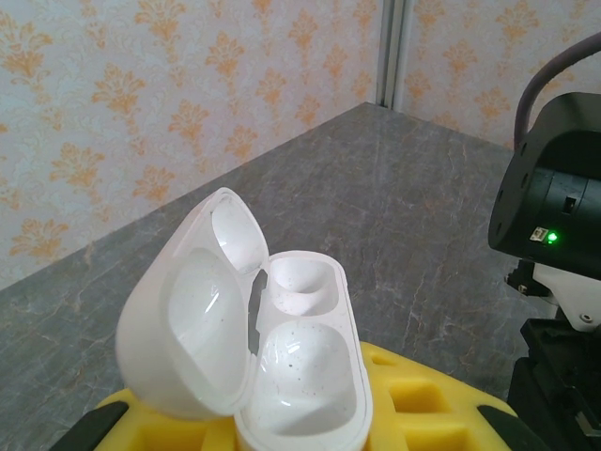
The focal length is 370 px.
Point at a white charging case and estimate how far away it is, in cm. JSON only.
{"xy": [293, 385], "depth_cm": 6.6}
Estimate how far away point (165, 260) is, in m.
0.06
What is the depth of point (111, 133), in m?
0.42
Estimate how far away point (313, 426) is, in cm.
6.1
